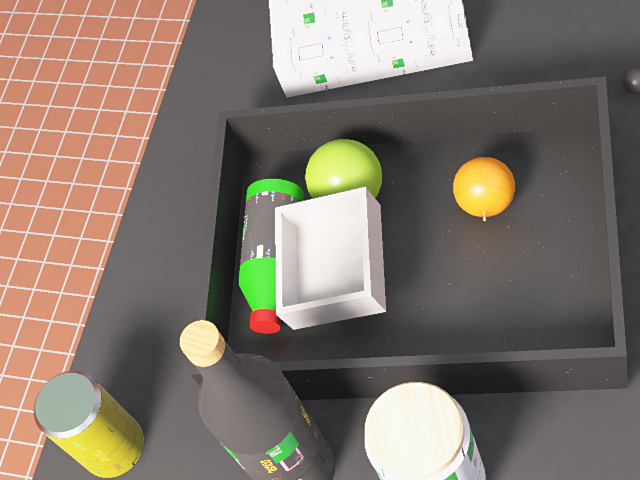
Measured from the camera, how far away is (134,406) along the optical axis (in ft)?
4.067

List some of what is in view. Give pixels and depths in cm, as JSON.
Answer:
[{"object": "bottle", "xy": [255, 411], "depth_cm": 97.8}, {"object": "tray", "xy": [329, 259], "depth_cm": 120.3}]

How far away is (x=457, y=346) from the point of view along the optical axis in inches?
46.79

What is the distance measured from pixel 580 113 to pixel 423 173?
0.565 feet

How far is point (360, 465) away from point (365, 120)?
0.362 m

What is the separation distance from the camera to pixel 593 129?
4.171ft

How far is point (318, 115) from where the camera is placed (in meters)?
1.282

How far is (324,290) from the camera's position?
1191 millimetres

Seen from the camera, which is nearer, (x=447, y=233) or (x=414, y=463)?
(x=414, y=463)

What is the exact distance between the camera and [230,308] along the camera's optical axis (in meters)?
1.265

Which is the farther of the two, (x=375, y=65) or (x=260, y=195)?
(x=375, y=65)

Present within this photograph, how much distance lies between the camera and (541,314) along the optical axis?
1185 millimetres

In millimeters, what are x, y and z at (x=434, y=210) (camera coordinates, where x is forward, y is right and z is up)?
(1267, 118, 30)

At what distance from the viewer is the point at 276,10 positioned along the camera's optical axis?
4.507 ft

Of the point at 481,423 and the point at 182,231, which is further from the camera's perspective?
the point at 182,231

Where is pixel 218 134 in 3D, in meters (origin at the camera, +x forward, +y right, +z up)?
(1.287, -0.106, 0.111)

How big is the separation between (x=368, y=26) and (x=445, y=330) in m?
0.354

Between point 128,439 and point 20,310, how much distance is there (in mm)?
1156
